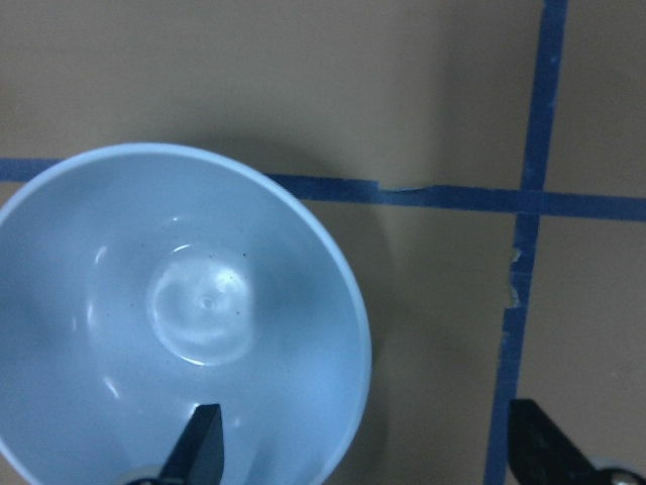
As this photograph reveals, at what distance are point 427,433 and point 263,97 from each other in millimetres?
165

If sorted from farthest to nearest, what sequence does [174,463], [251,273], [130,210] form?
[251,273], [130,210], [174,463]

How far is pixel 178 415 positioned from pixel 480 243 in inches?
5.81

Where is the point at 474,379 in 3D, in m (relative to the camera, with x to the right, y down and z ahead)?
(0.066, 0.060, 0.208)

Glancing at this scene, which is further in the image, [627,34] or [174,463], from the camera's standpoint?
[627,34]

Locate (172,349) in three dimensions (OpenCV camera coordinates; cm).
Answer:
(-6.7, 4.6, 20.4)

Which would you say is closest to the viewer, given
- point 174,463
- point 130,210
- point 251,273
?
point 174,463

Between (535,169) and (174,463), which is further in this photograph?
(535,169)

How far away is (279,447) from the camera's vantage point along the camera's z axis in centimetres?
18.0

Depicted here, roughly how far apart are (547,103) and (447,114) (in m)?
0.040

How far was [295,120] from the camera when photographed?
0.192 metres

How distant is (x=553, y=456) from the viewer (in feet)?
0.382

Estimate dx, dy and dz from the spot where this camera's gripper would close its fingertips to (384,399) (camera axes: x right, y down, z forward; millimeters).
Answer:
(14, 13, 51)

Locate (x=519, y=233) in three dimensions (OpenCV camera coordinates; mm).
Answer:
(82, -4, 198)

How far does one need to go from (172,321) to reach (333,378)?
78 mm

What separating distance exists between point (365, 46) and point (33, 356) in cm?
17.3

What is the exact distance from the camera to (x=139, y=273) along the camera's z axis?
0.198 m

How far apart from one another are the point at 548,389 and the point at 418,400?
0.058m

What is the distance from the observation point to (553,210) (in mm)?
196

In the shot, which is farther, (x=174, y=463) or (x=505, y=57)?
(x=505, y=57)

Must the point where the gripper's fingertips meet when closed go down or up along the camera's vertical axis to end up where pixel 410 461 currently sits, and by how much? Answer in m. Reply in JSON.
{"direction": "down", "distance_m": 0.043}

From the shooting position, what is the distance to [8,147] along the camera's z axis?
7.79 inches

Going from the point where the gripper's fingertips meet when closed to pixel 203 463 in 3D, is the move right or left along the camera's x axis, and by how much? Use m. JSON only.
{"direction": "left", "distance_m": 0.045}

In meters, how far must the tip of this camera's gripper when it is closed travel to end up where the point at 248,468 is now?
0.056

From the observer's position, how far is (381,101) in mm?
190

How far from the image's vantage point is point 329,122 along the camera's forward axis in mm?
192

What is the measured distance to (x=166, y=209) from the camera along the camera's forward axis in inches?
7.10
